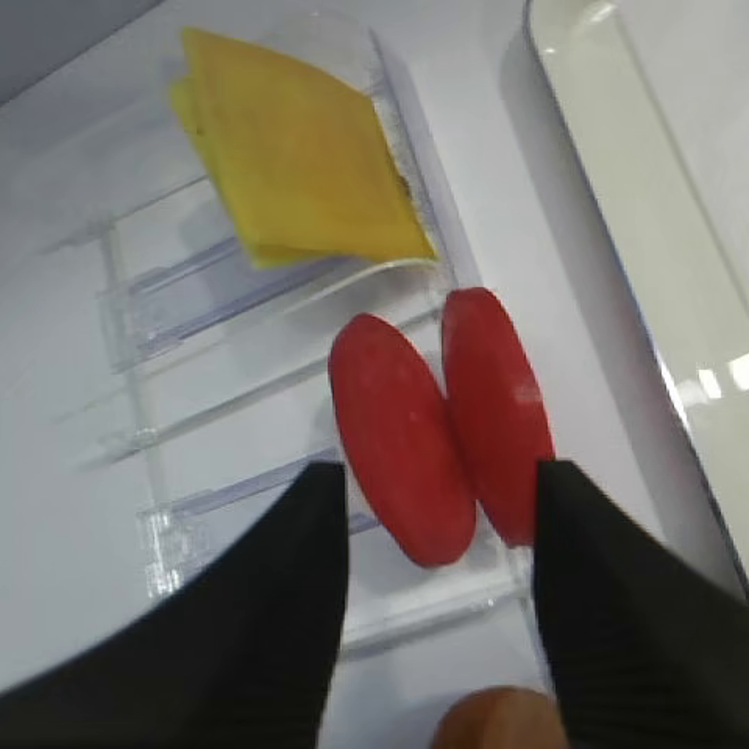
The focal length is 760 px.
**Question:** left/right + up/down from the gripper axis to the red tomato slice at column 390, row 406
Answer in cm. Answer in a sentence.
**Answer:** Move the gripper 1.4 cm left and 3.9 cm down.

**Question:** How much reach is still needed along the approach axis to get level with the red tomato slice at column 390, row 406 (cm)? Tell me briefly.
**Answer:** 11.6 cm along the approach axis.

